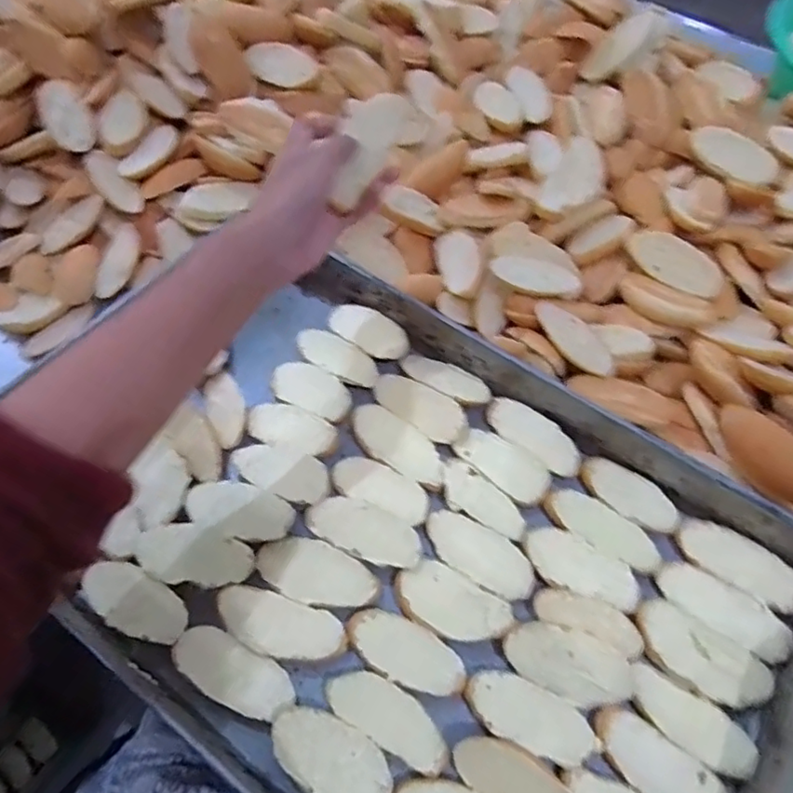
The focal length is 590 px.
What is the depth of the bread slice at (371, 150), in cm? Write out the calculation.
Edge pixels: (395, 93), (337, 211)
Actual size ≈ 9.8 cm
Size in pixels = sqrt((395 - 337)^2 + (211 - 93)^2) = 131 px
Distance from the camera = focal length * actual size / size in pixels = 590 * 9.8 / 131 = 44.1 cm
